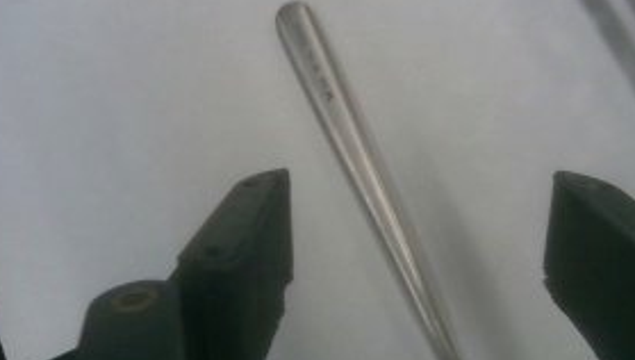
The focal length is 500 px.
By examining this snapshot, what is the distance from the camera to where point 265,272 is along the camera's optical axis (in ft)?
0.277

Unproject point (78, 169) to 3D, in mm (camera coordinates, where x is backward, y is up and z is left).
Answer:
(-177, 4, 80)

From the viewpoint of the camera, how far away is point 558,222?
3.58 inches

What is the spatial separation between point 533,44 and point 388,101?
0.051 metres

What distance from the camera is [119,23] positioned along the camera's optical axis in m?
0.182

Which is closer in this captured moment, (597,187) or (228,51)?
(597,187)

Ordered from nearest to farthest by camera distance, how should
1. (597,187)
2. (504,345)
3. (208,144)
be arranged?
(597,187) → (504,345) → (208,144)

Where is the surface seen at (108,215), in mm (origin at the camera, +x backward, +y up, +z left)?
(-173, -12, 69)

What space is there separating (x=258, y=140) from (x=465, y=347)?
9.3 cm

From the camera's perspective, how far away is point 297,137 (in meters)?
0.165

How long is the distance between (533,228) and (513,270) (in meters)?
0.014

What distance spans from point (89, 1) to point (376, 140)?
11.5 centimetres

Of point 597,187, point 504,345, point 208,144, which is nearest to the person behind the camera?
point 597,187

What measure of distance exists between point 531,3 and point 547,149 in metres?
0.049

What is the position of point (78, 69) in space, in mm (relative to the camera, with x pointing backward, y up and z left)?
(-182, 39, 83)

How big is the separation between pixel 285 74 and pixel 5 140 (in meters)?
0.100

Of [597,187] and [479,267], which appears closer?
[597,187]

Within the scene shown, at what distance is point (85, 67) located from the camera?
18.2cm

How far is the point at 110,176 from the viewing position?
175 mm

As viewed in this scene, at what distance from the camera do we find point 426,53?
0.526 feet

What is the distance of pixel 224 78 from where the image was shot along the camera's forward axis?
172mm

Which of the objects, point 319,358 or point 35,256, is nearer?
point 319,358

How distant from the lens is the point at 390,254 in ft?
0.504
